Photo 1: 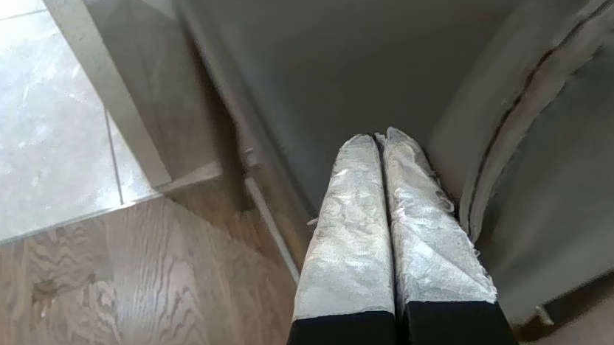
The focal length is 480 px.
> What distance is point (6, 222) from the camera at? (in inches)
Roughly 36.0 inches
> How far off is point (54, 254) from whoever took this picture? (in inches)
Roughly 34.7 inches
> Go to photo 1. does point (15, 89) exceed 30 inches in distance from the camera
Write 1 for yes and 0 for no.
1
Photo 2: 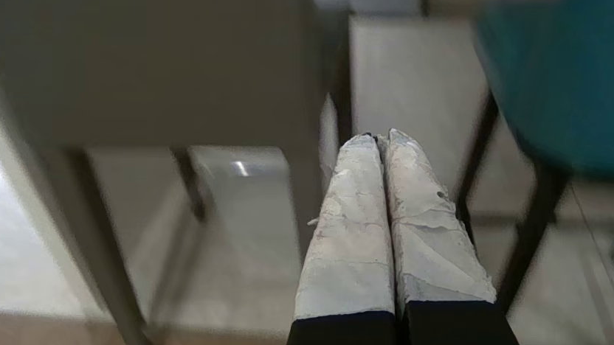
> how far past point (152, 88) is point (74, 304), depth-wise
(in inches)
Roughly 21.4 inches
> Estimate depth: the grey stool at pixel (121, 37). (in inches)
Roughly 19.7 inches
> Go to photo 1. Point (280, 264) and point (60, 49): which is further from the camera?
Point (60, 49)
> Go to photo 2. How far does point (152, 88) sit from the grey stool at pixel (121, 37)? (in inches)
Roughly 2.4 inches
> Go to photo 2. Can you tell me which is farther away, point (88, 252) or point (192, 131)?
Point (88, 252)
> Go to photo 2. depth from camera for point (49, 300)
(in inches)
Roughly 43.2 inches
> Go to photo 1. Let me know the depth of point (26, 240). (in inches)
Roughly 35.3 inches
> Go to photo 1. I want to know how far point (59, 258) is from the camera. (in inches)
Roughly 34.6 inches
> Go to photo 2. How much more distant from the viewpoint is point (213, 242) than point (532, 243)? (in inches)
Roughly 22.9 inches
